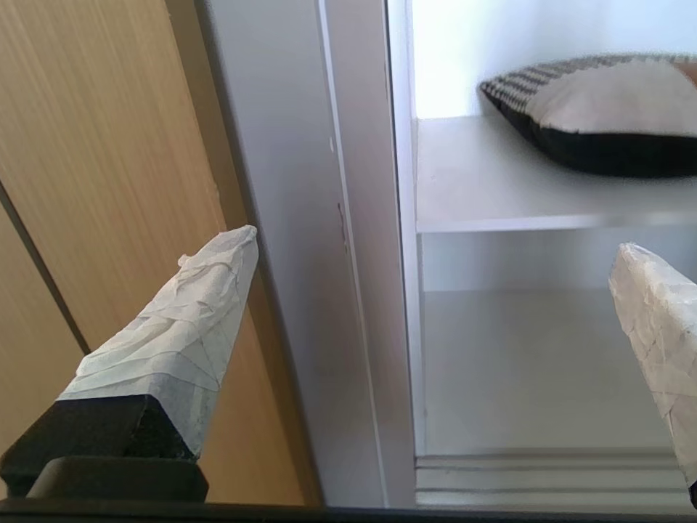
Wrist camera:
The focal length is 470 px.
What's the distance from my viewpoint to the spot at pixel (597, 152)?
54.0 cm
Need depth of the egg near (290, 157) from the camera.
I don't see an egg.
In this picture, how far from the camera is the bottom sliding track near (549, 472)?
68.5 cm
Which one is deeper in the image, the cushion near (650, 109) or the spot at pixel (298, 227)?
The cushion near (650, 109)
